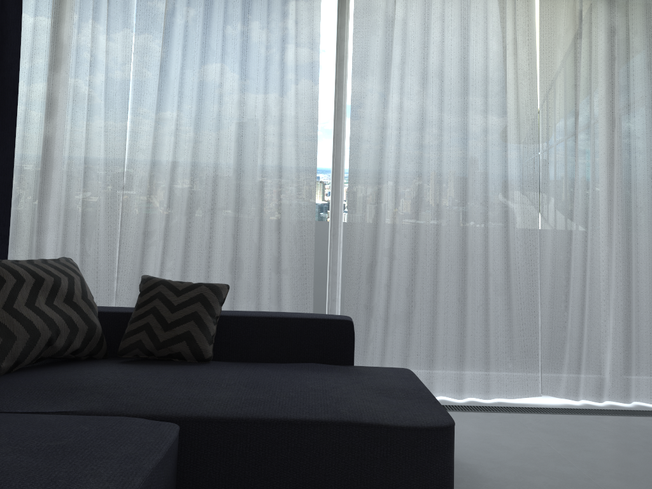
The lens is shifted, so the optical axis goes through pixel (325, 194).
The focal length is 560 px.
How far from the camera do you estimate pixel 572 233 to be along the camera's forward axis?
3.20 meters

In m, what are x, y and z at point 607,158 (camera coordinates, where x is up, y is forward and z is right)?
(0.21, 3.27, 1.64)

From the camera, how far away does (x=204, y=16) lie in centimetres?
331

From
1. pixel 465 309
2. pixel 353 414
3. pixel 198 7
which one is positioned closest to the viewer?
pixel 353 414

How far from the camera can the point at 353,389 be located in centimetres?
203

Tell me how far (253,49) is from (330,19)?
1.71 ft

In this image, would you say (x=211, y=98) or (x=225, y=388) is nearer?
(x=225, y=388)

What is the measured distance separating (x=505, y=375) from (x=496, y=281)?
0.52 m

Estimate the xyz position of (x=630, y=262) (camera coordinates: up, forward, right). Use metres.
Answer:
(-0.39, 3.23, 1.75)

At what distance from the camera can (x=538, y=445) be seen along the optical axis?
2.44 meters

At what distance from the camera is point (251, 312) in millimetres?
2624

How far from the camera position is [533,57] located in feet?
10.9

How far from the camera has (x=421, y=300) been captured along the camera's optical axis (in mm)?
3203

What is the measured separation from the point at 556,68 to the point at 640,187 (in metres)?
0.86

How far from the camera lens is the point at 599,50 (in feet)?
11.1

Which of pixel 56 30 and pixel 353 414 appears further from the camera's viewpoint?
pixel 56 30

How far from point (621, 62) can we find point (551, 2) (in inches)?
21.7

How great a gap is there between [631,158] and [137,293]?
2960 mm

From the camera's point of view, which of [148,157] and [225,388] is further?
[148,157]

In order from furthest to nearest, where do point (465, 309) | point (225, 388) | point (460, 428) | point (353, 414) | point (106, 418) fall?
point (465, 309) > point (460, 428) > point (225, 388) > point (353, 414) > point (106, 418)

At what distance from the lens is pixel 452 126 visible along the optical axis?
3320 mm

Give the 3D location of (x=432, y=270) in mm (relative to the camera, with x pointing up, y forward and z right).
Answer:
(-432, 3196, 606)

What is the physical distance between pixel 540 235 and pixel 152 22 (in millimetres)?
2589
